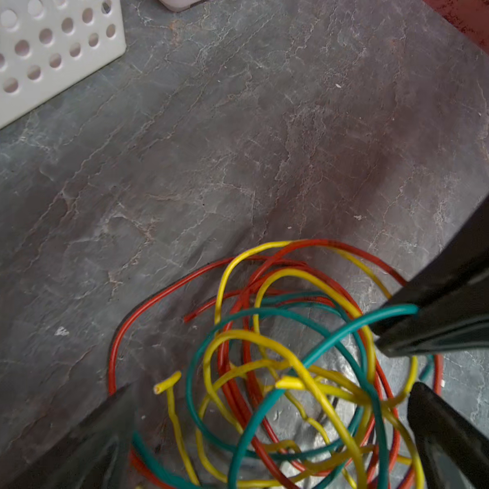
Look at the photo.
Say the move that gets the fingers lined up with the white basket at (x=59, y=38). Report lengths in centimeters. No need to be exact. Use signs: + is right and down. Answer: [-13, -12]
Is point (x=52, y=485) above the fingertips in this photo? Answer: no
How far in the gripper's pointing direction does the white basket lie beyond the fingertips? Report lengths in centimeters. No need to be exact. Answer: 14
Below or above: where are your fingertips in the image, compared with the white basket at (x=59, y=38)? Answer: below
